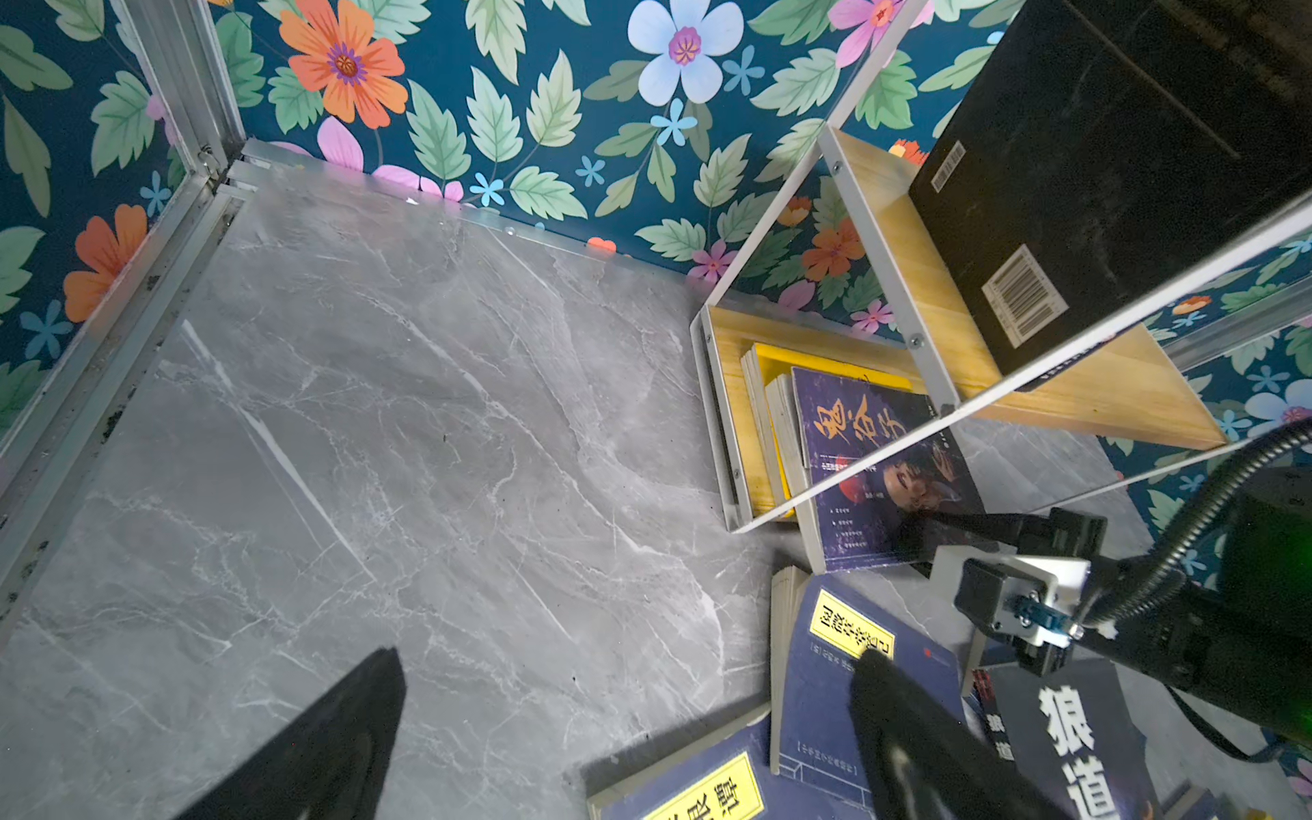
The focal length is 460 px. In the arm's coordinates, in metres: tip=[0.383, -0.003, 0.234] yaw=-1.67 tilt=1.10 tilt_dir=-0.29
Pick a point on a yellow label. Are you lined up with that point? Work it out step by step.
Yellow label: pixel (721, 795)
Where the gripper would land if lowered vertically: (487, 729)
Offset right in the picture ≈ 0.143 m
Offset up in the picture ≈ -0.032 m
Picture right, in the arm's axes = (cos(yaw), sin(yaw)) = (cos(-1.67), sin(-1.67)) = (-0.099, -0.995)
Picture up, in the arm's axes = (-sin(yaw), cos(yaw)) = (0.995, -0.099)
Move = offset right · picture right + offset up · picture up = 0.143 · (-0.099, -0.995) + (-0.032) · (0.995, -0.099) = (-0.046, -0.139) m
New position = tip + move = (0.383, -0.003) + (-0.046, -0.139) = (0.337, -0.142) m
Length of the move = √((-0.046)² + (-0.139)²) = 0.146 m
Lined up (within 0.02 m)? 0.146 ≥ 0.02, so no
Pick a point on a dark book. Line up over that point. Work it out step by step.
Dark book: pixel (827, 622)
Where the gripper would land if lowered vertically: (487, 729)
Offset right in the picture ≈ 0.232 m
Offset up in the picture ≈ 0.062 m
Picture right, in the arm's axes = (cos(yaw), sin(yaw)) = (cos(-1.67), sin(-1.67)) = (-0.099, -0.995)
Picture up, in the arm's axes = (-sin(yaw), cos(yaw)) = (0.995, -0.099)
Move = offset right · picture right + offset up · picture up = 0.232 · (-0.099, -0.995) + 0.062 · (0.995, -0.099) = (0.039, -0.237) m
New position = tip + move = (0.383, -0.003) + (0.039, -0.237) = (0.422, -0.240) m
Length of the move = √(0.039² + (-0.237)²) = 0.240 m
Lined up before the move (within 0.02 m)? 0.240 ≥ 0.02, so no
